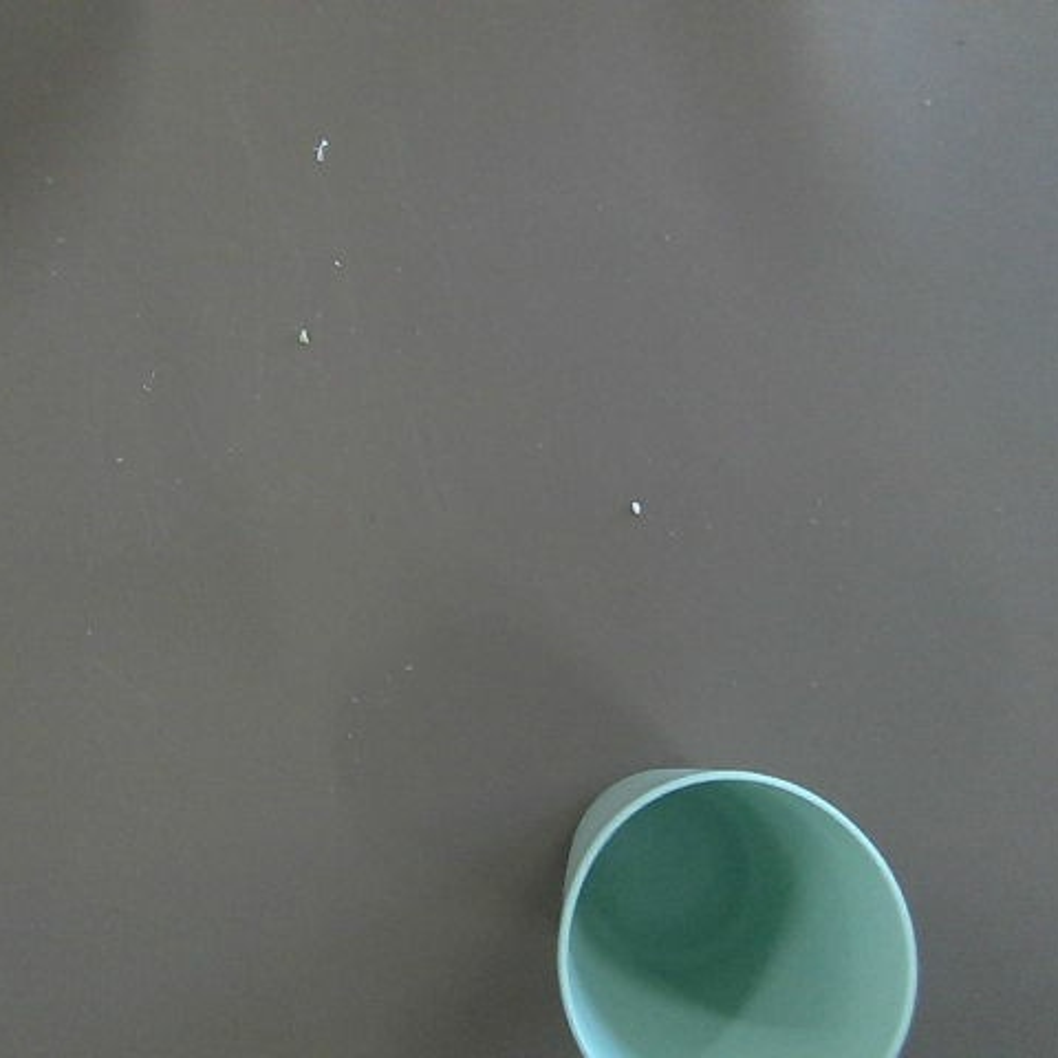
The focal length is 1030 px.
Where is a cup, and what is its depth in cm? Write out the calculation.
Position in the image: (739, 926)
Edges: (563, 913), (907, 913)
Apparent span = 907 − 563 = 344 px
True span ≈ 9.0 cm
Depth = focal length × true span / apparent span = 1030 × 9.0 / 344 = 26.9 cm
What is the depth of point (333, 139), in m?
0.31
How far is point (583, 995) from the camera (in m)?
0.26
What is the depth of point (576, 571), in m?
0.29
